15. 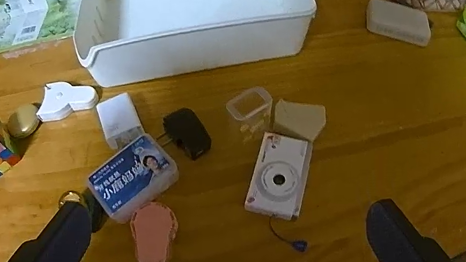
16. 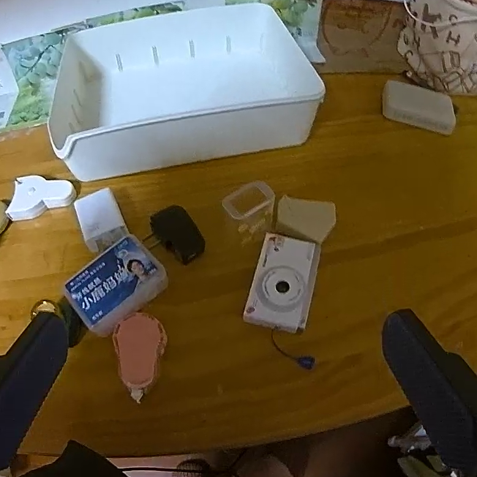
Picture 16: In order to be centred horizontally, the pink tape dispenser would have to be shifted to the right.
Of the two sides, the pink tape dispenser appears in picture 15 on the left.
